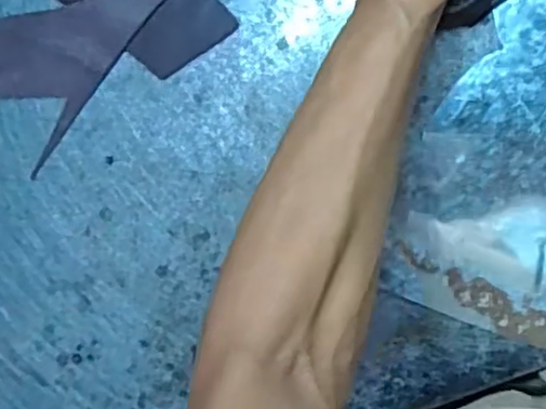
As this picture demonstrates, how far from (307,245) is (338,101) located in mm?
76

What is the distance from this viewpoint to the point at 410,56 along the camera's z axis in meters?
0.342

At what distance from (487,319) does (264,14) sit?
252 mm

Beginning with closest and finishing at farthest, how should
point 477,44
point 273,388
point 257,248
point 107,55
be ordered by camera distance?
point 273,388, point 257,248, point 477,44, point 107,55

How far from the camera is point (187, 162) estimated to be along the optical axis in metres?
0.493

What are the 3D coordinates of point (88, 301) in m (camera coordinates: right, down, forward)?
(-0.136, 0.070, 0.536)

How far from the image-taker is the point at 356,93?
1.103ft

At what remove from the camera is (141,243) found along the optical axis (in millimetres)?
513

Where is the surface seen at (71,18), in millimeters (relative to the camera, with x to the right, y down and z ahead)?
(-141, -131, 488)

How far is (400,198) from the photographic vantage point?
45.5 centimetres

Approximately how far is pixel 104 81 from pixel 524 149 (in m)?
0.293

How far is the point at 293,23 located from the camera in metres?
0.453

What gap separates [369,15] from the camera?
35.4 cm

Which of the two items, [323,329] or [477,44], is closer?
[323,329]

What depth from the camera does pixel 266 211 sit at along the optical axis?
12.61 inches

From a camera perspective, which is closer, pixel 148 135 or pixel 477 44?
pixel 477 44

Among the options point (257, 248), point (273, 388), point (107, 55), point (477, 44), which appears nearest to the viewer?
point (273, 388)

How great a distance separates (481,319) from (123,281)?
0.841 feet

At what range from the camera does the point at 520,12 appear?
1.352 feet

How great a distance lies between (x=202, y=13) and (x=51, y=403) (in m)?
0.315

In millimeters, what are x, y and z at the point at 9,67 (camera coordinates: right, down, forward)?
(-192, -101, 513)

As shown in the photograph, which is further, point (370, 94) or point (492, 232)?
point (492, 232)

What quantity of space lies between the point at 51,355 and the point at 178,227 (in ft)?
0.471
